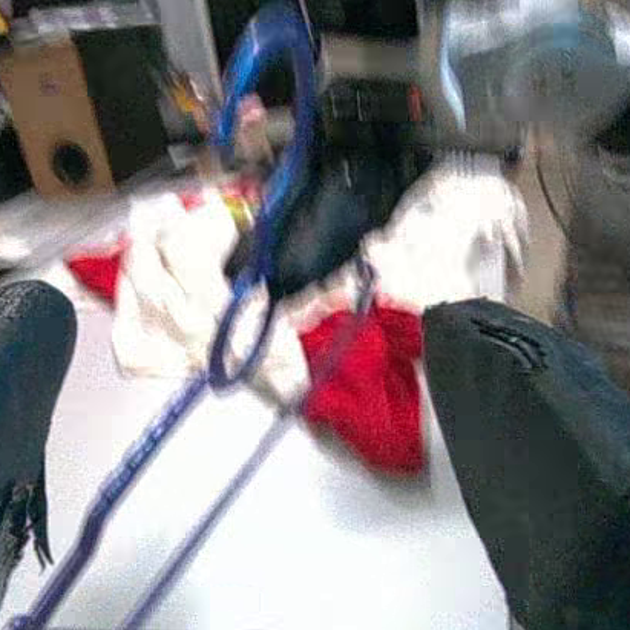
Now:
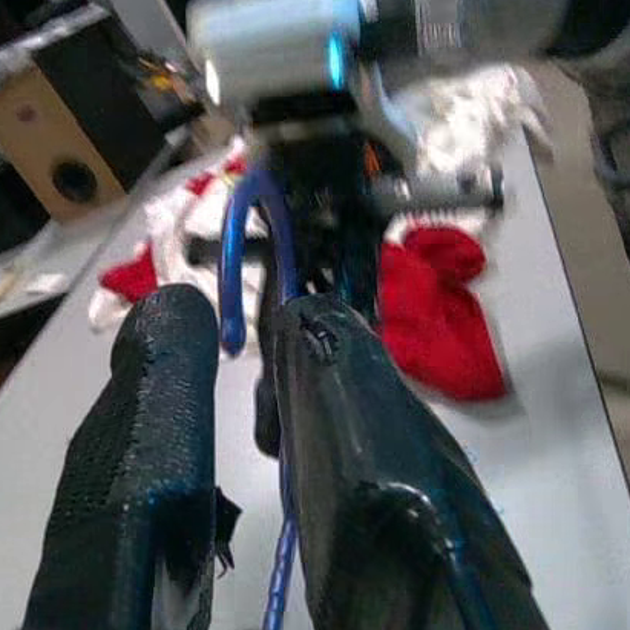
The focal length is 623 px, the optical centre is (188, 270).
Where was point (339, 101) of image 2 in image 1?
moved
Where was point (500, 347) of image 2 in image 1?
[428, 427]
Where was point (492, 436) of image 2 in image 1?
[388, 505]
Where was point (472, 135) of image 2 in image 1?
[457, 240]
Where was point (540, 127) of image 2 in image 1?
[519, 255]
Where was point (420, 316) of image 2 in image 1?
[361, 378]
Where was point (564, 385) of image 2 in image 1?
hidden
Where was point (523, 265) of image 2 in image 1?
hidden
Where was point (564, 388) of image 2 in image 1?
hidden
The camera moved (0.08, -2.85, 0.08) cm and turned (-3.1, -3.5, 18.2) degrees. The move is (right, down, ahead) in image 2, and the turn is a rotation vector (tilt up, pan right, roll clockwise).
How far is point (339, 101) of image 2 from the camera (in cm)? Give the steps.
Match in image 1: it moved, so can't triangulate
Estimated depth: about 22.5 cm
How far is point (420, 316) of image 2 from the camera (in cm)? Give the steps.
Match in image 1: (361, 378)
Lens distortion: small
Without the rotation = (361, 378) rotated by (3.1, 3.5, -18.2) degrees = (421, 280)
Parallax in y = 280 - 316 = -36 px
Pixels from centre = 280 - 270 = 10 px
Depth = (focal length * move down - pixels from centre * move ahead) / parallax = (623 * (-2.85) - 10 * 0.08) / (-36) = (-1775.55 - 0.8) / (-36) = -1776.35 / (-36) = 49.3 cm
